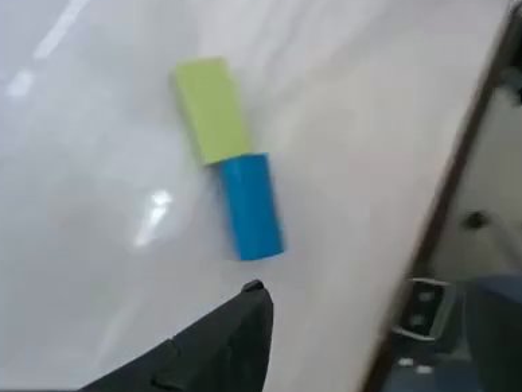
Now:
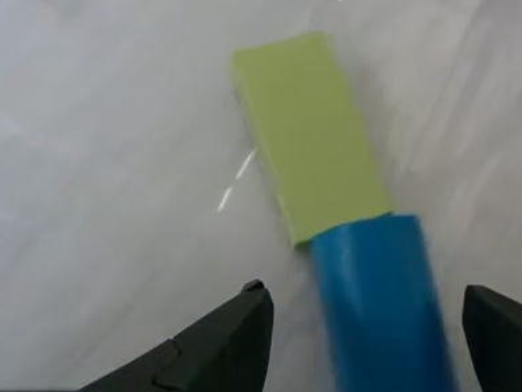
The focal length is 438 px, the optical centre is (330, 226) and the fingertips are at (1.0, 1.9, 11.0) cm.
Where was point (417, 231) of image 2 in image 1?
[263, 165]
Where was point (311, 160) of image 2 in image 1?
[214, 127]
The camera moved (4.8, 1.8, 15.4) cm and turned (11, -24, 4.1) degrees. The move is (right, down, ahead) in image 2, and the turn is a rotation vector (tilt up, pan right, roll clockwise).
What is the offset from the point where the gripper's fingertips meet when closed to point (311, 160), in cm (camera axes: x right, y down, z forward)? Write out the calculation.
Same point in image 1: (214, 127)
Lens distortion: small
With the camera's turn undone = (214, 127) rotated by (-11, 24, -4.1) degrees = (398, 217)
Disparity in x = 398 - 311 = 87 px
Pixels from centre = 398 - 330 = 68 px
Depth = (focal length · move right - pixels from centre · move ahead) / disparity = (438 · 4.8 - 68 · 15.4) / 87 = (2102.4 - 1047.2) / 87 = 1055.2 / 87 = 12.1 cm
Right of the camera = (x - centre x) · depth / focal length = (311 - 330) · 12.1 / 438 = -0.5 cm
Down from the camera = (y - centre y) · depth / focal length = (160 - 226) · 12.1 / 438 = -1.8 cm
From the fingertips = (right, down, depth) - fingertips = (-0.5, -1.8, 12.1) - (1.0, 1.9, 11.0) = (-1.5, -3.7, 1.1) cm
Is that point where the fingertips would close? no
